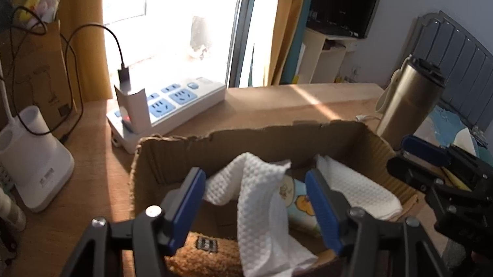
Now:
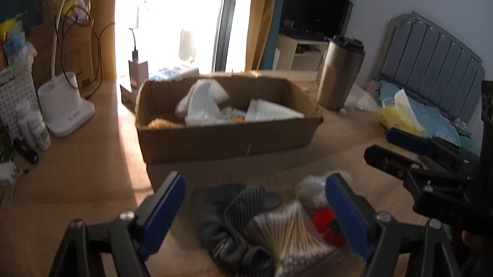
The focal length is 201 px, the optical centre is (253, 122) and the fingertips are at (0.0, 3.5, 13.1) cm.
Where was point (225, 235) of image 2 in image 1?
out of view
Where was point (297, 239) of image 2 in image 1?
out of view
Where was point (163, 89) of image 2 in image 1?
[175, 150]
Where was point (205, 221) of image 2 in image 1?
out of view
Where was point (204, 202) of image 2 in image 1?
out of view
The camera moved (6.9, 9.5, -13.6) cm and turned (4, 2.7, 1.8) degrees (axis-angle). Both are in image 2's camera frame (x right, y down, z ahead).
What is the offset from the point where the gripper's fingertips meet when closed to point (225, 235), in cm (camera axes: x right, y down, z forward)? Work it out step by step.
In image 1: out of view, so can't triangulate
Estimated depth: about 16.2 cm
Right of the camera: about -2.5 cm
Down from the camera: about 10.3 cm
Offset = (right, down, depth) - fingertips = (-2.5, 10.3, 16.2) - (0.0, 3.5, 13.1) = (-2.5, 6.8, 3.1) cm
Between the fingers? no
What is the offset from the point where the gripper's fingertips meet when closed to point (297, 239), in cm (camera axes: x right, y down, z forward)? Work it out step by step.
In image 1: out of view, so can't triangulate
Estimated depth: about 16.6 cm
Right of the camera: about 4.2 cm
Down from the camera: about 11.2 cm
Offset = (right, down, depth) - fingertips = (4.2, 11.2, 16.6) - (0.0, 3.5, 13.1) = (4.2, 7.7, 3.5) cm
Between the fingers? no
